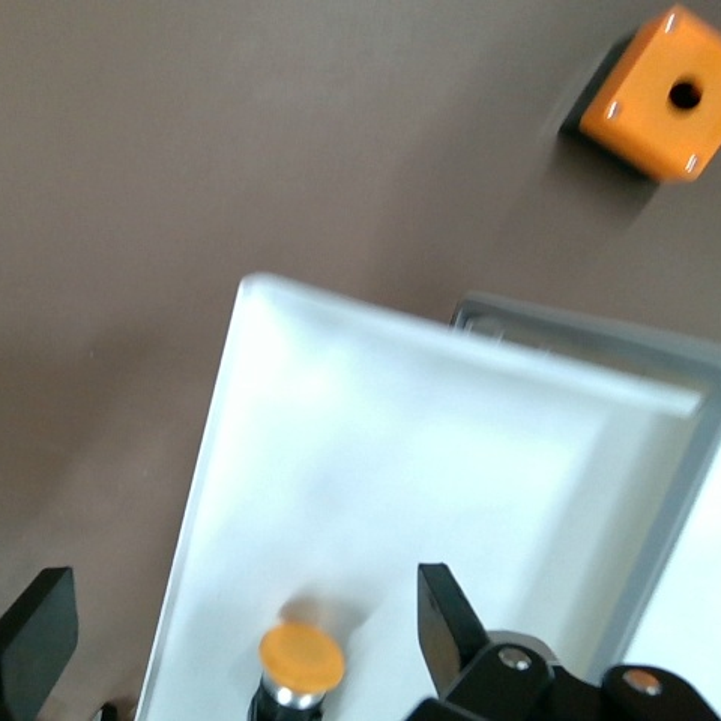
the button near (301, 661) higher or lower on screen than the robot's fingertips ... lower
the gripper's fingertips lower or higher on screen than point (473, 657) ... higher
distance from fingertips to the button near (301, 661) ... 12.0 cm
